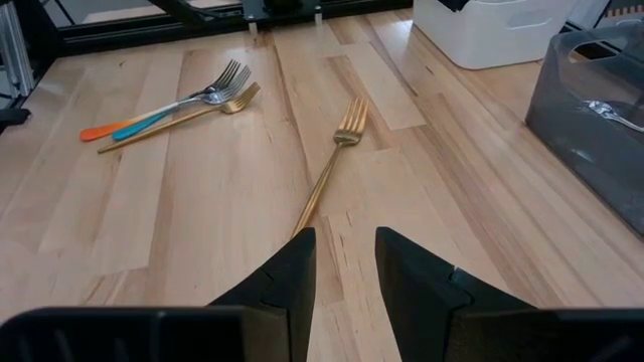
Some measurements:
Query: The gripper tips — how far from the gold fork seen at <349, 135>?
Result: Around 23.1 cm, I'd say.
